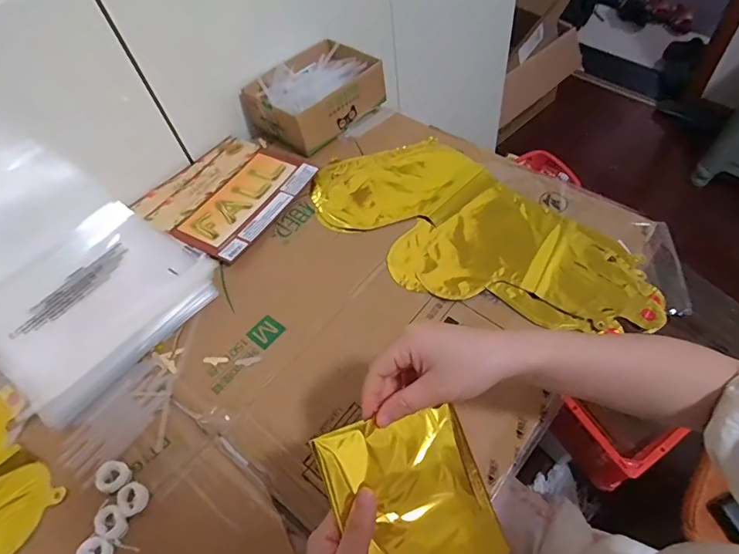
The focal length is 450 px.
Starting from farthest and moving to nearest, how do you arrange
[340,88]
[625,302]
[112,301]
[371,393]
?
[340,88] > [112,301] > [625,302] > [371,393]

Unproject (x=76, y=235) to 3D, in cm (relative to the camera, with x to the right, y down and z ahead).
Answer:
(-37.5, -5.4, 61.9)

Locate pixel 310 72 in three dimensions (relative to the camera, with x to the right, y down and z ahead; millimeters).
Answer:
(-90, -326, 726)

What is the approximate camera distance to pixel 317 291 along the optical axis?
548mm

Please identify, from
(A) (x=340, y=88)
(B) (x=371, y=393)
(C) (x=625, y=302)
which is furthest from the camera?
(A) (x=340, y=88)

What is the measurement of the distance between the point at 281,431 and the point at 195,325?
6.72 inches

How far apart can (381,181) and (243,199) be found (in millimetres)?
191

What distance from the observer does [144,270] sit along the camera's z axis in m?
0.567

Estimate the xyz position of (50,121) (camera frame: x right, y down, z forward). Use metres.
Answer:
(-0.388, -0.192, 0.593)

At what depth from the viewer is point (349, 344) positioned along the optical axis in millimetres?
499

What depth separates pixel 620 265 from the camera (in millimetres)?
518

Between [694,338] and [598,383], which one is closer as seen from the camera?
[598,383]

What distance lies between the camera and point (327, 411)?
0.460 meters

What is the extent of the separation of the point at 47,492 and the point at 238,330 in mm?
220

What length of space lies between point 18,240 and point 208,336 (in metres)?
0.270

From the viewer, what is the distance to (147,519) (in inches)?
16.70

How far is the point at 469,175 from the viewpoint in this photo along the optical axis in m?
0.614

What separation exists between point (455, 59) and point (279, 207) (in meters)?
1.010

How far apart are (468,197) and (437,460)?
366 millimetres

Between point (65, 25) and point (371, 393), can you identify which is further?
point (65, 25)

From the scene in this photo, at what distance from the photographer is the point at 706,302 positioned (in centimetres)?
75.4

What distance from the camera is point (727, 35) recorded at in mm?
1699

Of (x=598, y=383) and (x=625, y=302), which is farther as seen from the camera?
(x=625, y=302)
